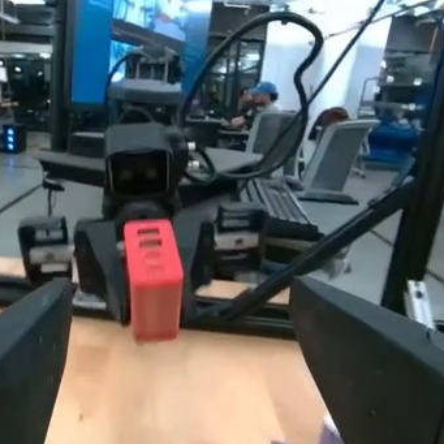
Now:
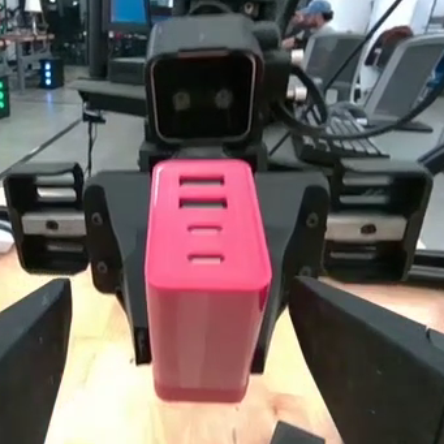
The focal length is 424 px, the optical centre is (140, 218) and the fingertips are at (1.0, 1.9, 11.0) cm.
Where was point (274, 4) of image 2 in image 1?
[175, 106]
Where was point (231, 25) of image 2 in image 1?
[152, 132]
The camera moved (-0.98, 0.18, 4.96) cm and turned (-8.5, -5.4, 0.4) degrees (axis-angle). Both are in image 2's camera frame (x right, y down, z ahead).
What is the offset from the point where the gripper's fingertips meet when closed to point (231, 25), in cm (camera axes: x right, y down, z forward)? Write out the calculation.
In image 1: (152, 132)
Lens distortion: small
Corrected for the turn = (152, 132) rotated by (8.5, 5.4, -0.4) degrees = (193, 63)
Disparity in x = 193 - 231 = -38 px
Pixels from centre = 193 - 140 = 53 px
Depth = (focal length * move right - pixels from centre * move ahead) / disparity = (424 * (-0.98) - 53 * 4.96) / (-38) = (-415.52 - 262.88) / (-38) = -678.4 / (-38) = 17.9 cm
Right of the camera = (x - centre x) * depth / focal length = (231 - 140) * 17.9 / 424 = 3.8 cm
Down from the camera = (y - centre y) * depth / focal length = (25 - 218) * 17.9 / 424 = -8.1 cm
Offset = (right, down, depth) - fingertips = (3.8, -8.1, 17.9) - (1.0, 1.9, 11.0) = (2.8, -10.0, 6.9) cm
Between the fingers? no
